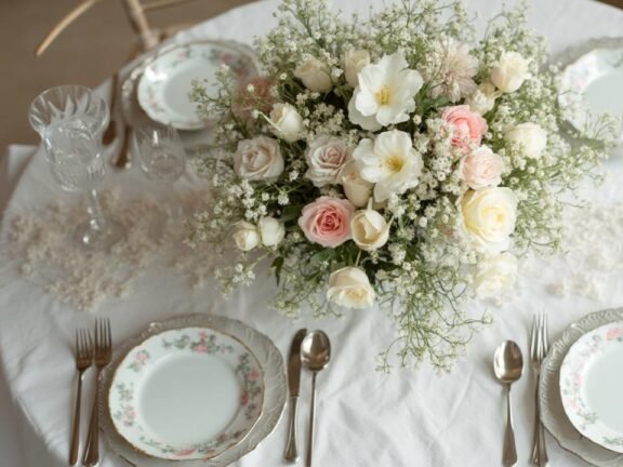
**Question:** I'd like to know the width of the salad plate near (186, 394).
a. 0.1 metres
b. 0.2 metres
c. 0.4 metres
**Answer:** b. 0.2 metres

